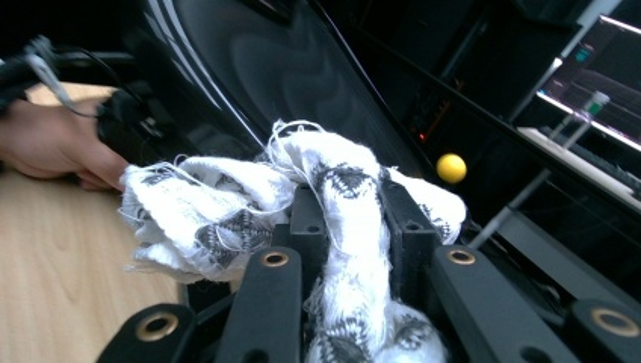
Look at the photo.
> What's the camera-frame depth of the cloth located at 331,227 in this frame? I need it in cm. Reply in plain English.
Along the camera's viewing axis, the cloth located at 331,227 is 8.2 centimetres out.
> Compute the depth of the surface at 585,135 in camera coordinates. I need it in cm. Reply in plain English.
Relative to the camera, the surface at 585,135 sits at a depth of 130.8 centimetres.
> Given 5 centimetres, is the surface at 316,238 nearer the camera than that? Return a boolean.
False
